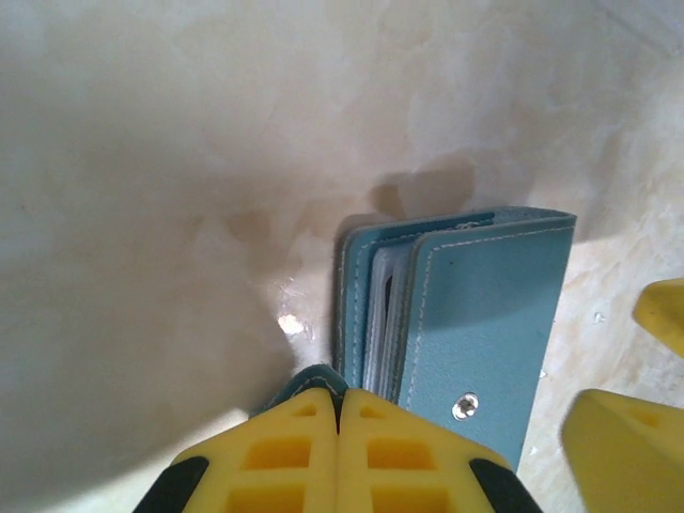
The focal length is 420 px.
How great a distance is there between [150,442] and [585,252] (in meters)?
0.183

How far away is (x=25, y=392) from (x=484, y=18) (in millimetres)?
127

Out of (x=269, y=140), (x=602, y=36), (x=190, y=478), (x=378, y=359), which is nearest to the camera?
(x=190, y=478)

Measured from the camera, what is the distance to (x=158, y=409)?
0.085 m

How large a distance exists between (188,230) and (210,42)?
3.2cm

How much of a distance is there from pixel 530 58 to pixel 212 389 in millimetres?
124

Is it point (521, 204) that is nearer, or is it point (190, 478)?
point (190, 478)

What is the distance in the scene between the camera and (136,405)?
0.081 m

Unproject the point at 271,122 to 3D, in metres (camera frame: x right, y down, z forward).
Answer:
(-0.012, -0.026, 0.080)

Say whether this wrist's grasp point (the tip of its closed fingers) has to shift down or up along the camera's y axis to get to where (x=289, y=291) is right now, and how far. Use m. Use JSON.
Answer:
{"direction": "up", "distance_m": 0.027}

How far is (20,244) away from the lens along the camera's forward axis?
0.063m

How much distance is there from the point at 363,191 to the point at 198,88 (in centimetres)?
4.3

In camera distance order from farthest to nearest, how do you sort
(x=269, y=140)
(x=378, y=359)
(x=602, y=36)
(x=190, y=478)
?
(x=602, y=36), (x=378, y=359), (x=269, y=140), (x=190, y=478)

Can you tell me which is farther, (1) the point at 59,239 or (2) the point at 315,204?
(2) the point at 315,204

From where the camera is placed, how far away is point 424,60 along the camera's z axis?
98 millimetres

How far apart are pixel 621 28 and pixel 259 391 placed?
0.556 ft

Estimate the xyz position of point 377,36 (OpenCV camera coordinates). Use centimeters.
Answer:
(0.9, -4.7, 8.8)

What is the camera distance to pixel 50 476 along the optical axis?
7.6cm

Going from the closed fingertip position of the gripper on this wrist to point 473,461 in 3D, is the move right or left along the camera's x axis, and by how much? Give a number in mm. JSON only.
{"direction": "right", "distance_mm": 20}

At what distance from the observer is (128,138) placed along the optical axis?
67 millimetres

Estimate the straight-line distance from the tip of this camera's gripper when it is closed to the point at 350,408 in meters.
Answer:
0.014

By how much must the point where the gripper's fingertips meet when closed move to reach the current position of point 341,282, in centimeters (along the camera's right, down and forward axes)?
(0.1, -2.9, 0.5)

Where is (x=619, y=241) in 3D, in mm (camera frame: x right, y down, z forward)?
(140, -9, 204)

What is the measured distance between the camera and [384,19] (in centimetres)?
8.8

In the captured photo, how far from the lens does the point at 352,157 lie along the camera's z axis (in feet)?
0.308

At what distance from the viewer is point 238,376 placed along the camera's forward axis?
3.69 inches
